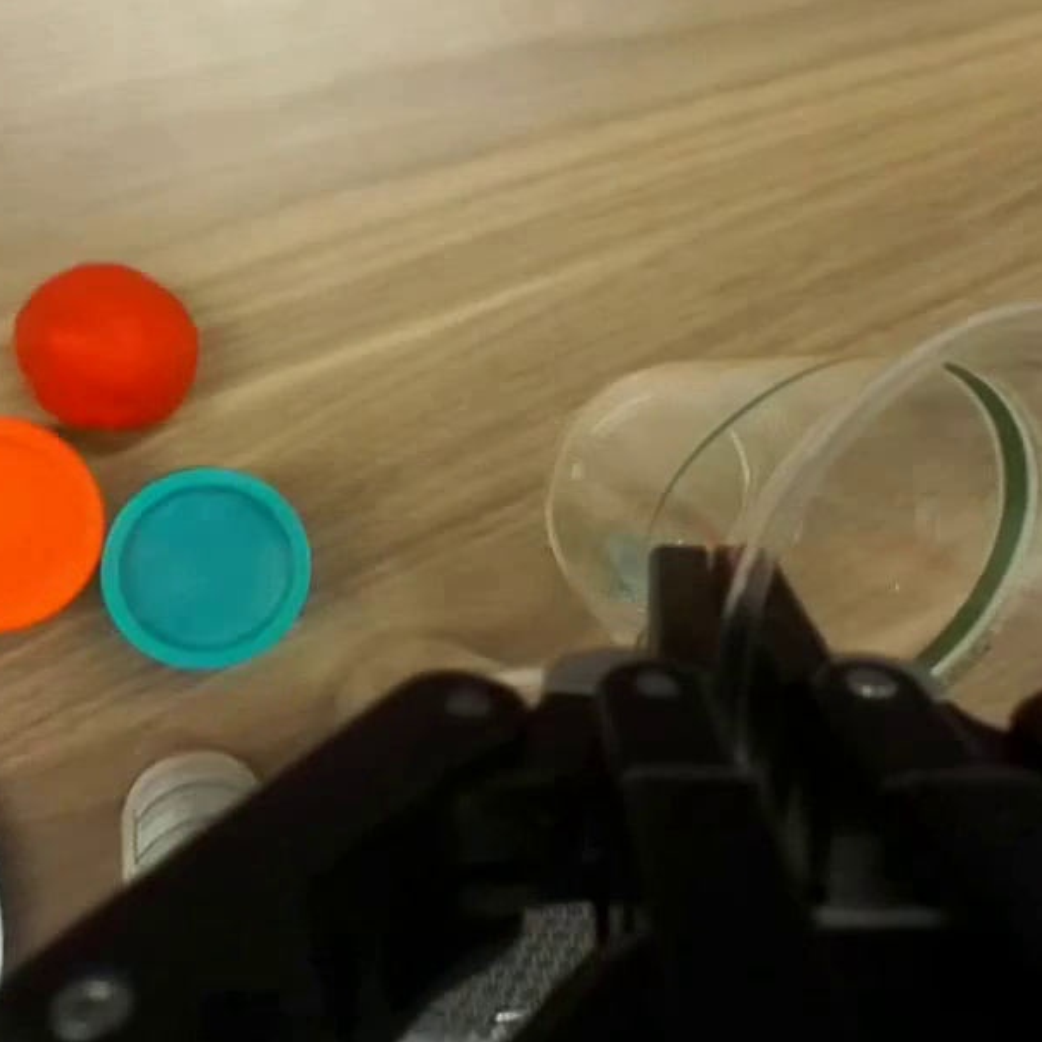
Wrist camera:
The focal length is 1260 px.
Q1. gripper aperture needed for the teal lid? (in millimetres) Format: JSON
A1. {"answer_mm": 50}

